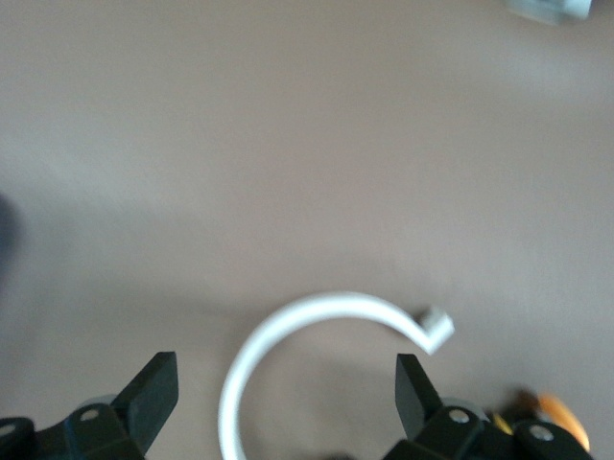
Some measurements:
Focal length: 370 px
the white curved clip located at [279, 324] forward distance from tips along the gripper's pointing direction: 7 centimeters
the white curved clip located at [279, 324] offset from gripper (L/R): Left by 1 centimeter
